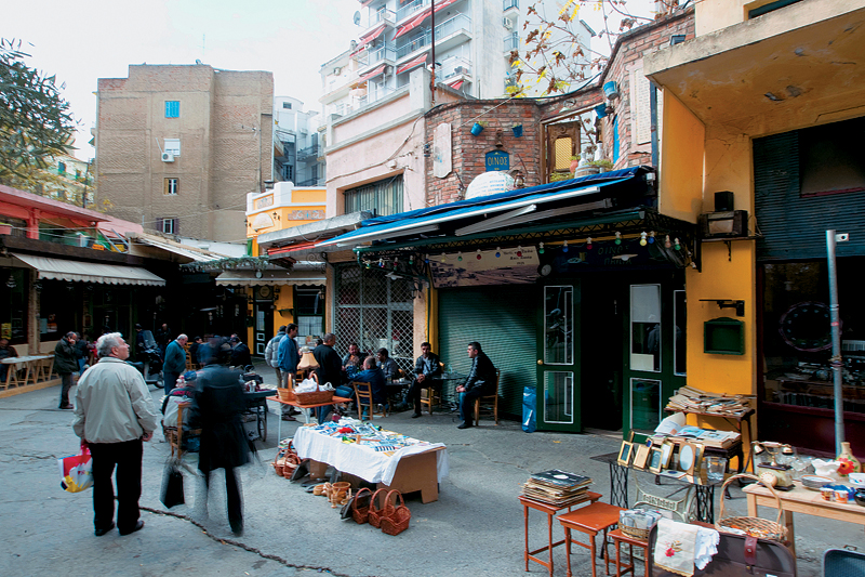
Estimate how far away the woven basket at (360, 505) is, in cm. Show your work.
Endpoints: (363, 487), (358, 523)
True size ≈ 36.9 cm
Apparent size = √((363 - 358)² + (523 - 487)²) = 36 px
Focal length ≈ 530 px
Depth = focal length × true size / apparent size = 530 × 36.9 / 36 = 543.2 cm
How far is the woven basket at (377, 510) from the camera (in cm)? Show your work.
Endpoints: (380, 488), (373, 526)
True size ≈ 38.3 cm
Apparent size = √((380 - 373)² + (526 - 488)²) = 39 px
Depth = focal length × true size / apparent size = 530 × 38.3 / 39 = 520.5 cm
